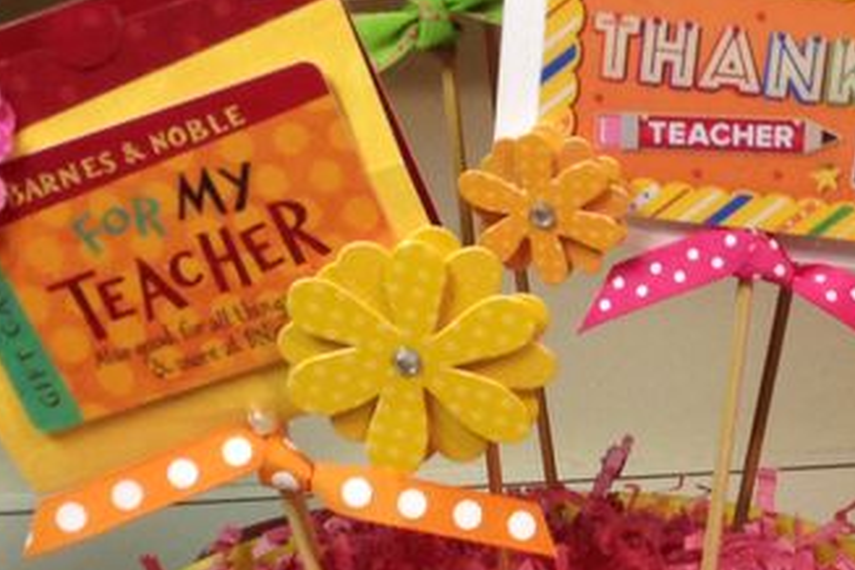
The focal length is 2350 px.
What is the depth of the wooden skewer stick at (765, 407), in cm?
74.4
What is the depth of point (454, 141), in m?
0.69
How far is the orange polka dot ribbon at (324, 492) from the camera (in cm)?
62.7
